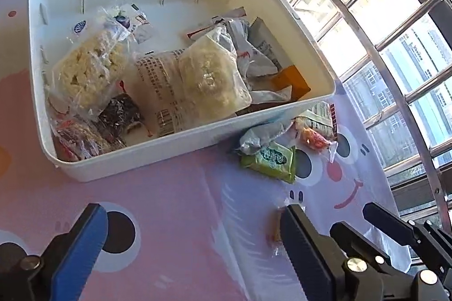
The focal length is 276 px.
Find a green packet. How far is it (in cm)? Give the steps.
Position in the image: (269, 159)
Opposite edges: (265, 175), (277, 143)
Apparent span = sqrt((277 - 265)^2 + (175 - 143)^2) = 34 px
Actual span: about 4.1 cm
Distance from the camera = focal length * actual span / apparent span = 276 * 4.1 / 34 = 33.3 cm
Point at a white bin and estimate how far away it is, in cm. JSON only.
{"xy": [112, 159], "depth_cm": 19.6}
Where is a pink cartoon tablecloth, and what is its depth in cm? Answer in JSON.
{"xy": [174, 236], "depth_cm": 26.4}
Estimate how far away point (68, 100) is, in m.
0.243
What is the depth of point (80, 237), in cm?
9.0
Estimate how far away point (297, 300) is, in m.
0.271
